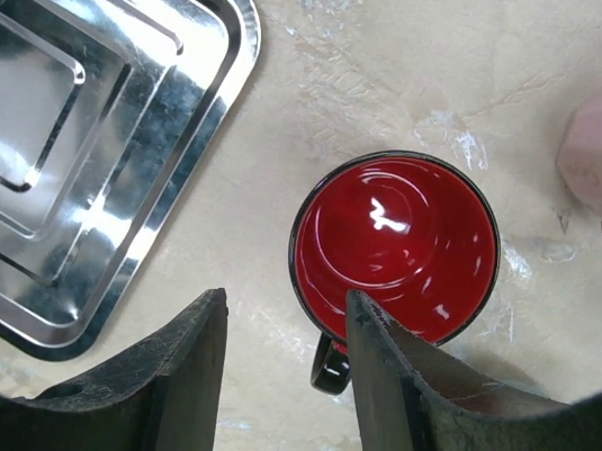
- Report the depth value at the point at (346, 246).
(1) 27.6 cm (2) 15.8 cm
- 1
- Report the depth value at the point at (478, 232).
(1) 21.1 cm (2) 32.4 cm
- 1
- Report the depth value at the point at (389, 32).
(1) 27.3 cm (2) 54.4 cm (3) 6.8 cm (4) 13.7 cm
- 1
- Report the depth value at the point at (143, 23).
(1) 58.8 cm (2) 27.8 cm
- 2
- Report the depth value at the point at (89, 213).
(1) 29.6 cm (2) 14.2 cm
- 1
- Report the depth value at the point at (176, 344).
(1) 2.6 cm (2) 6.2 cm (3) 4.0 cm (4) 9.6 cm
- 4
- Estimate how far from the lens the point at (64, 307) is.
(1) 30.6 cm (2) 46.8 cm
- 1
